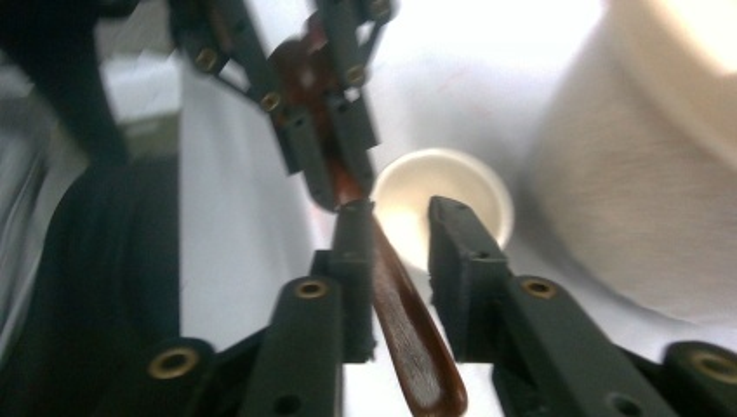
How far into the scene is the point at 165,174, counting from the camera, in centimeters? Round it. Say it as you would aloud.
Thirty-five centimetres
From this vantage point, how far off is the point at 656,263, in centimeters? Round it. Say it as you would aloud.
Seventeen centimetres
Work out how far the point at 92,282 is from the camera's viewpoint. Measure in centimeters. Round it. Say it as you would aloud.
Twenty-nine centimetres
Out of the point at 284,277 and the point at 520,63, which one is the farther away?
The point at 520,63
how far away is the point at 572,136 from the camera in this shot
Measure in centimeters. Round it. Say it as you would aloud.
Nineteen centimetres
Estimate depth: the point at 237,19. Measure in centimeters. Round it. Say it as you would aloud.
Eleven centimetres
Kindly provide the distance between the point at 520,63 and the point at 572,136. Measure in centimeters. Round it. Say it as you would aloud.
Sixteen centimetres
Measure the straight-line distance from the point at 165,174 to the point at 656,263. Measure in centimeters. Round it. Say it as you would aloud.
Thirty-seven centimetres
